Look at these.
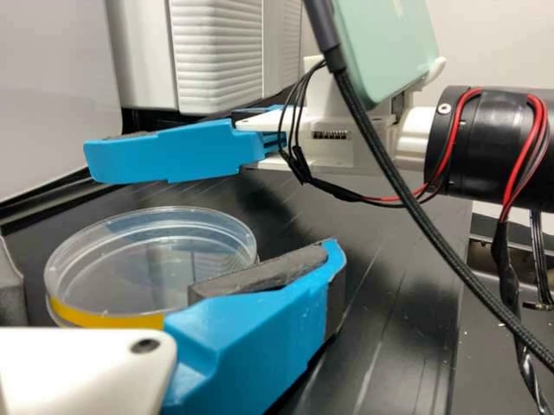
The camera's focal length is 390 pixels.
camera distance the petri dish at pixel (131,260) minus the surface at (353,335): 31 mm
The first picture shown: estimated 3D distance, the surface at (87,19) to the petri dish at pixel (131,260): 242 mm
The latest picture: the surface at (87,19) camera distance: 326 mm
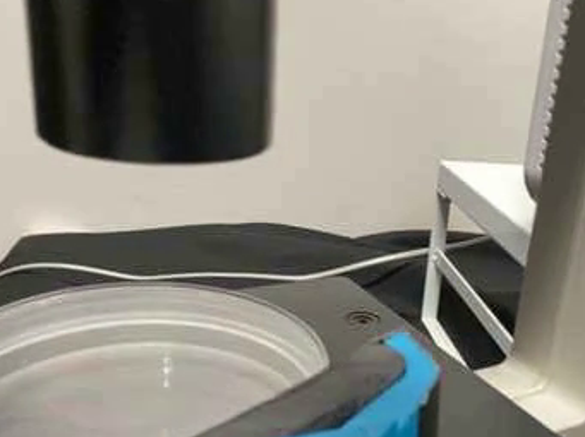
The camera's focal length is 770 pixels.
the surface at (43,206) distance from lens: 982 mm
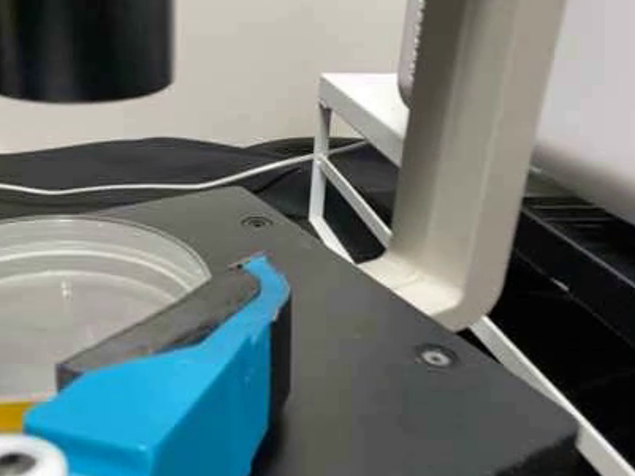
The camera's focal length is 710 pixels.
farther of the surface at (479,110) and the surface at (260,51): The surface at (260,51)
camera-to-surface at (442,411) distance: 189 mm
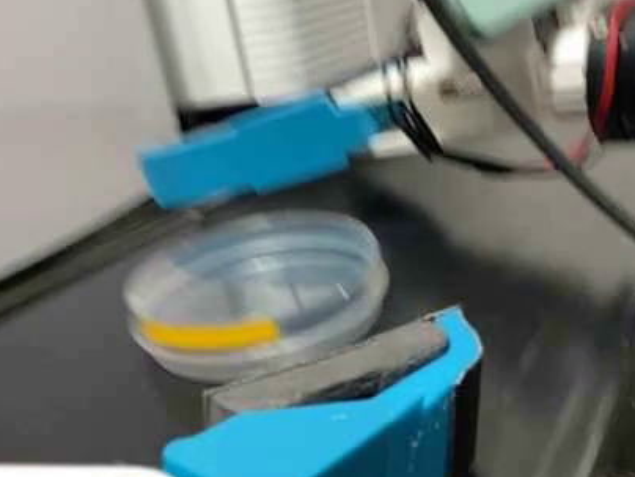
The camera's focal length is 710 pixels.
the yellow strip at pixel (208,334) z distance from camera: 224 mm
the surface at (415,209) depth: 343 mm
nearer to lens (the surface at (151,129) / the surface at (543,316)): The surface at (543,316)
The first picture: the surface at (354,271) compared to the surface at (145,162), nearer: The surface at (354,271)
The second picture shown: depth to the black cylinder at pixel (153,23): 132 mm
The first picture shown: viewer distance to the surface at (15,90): 276 mm
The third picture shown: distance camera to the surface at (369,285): 242 mm
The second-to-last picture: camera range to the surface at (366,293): 238 mm
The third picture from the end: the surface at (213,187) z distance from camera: 999 mm
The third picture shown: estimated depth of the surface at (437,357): 210 mm
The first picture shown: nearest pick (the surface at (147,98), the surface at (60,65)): The surface at (60,65)
